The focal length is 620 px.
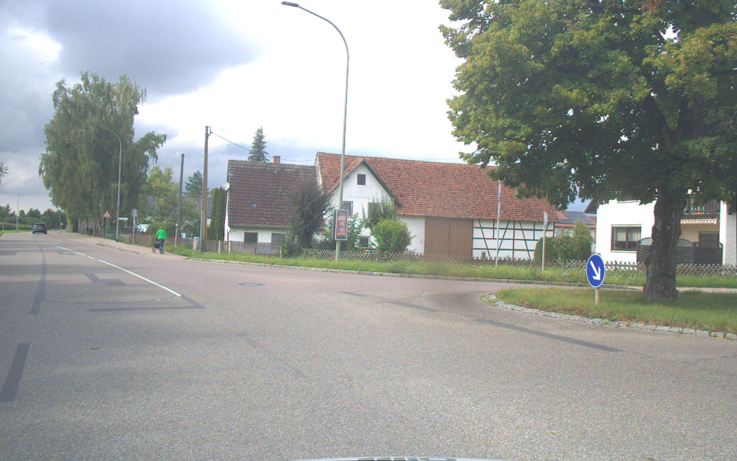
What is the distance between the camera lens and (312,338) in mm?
8823

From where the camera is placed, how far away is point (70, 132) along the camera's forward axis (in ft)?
230

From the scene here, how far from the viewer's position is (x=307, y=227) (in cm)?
3379

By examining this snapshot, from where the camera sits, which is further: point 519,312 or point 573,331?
point 519,312

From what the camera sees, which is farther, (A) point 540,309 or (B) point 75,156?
(B) point 75,156

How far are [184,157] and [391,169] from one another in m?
18.1

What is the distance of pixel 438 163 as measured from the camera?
55.9 metres

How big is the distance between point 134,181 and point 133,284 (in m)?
64.3

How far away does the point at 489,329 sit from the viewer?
32.7 feet

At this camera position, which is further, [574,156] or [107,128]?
[107,128]

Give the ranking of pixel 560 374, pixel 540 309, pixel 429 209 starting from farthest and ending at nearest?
1. pixel 429 209
2. pixel 540 309
3. pixel 560 374

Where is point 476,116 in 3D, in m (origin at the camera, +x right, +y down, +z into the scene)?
(2.02, -2.08, 12.30)

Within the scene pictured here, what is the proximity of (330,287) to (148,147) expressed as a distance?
67735 mm

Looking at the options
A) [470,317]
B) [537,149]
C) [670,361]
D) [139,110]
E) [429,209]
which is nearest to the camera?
[670,361]

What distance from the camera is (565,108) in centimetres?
1297

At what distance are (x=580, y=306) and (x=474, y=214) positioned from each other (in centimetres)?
4069

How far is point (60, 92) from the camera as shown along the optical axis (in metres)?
71.6

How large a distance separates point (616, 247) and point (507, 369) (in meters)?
34.0

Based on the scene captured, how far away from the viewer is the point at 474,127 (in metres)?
12.5

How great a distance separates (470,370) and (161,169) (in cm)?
7059

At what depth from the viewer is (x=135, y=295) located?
46.7 ft

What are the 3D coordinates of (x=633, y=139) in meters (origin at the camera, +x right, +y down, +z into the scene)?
(6.40, -2.06, 15.35)

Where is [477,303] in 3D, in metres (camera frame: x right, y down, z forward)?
(2.24, 1.58, 13.44)
